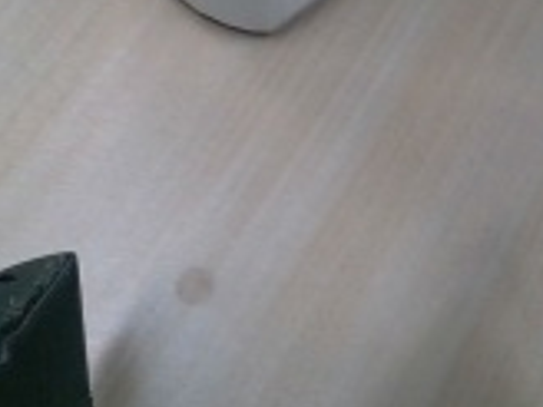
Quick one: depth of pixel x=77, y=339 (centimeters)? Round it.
9 centimeters
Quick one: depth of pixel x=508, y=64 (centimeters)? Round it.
14 centimeters
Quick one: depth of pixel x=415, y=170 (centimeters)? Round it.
13 centimeters
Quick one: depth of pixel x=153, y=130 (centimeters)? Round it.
13 centimeters
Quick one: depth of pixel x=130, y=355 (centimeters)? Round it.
11 centimeters
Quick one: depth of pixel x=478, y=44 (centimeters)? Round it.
14 centimeters
